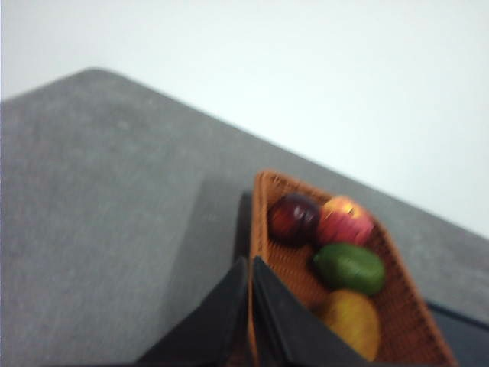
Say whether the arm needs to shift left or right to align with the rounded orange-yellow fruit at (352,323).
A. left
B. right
B.
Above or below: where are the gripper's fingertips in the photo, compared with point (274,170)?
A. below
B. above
A.
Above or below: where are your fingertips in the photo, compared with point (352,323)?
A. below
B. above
B.
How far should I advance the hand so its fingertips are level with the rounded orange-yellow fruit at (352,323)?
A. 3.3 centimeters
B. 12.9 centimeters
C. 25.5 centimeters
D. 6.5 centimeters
B.
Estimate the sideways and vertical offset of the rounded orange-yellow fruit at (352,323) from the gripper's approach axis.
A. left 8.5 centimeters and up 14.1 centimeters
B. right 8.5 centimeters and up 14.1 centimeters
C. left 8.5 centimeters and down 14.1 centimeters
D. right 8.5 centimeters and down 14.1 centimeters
D.
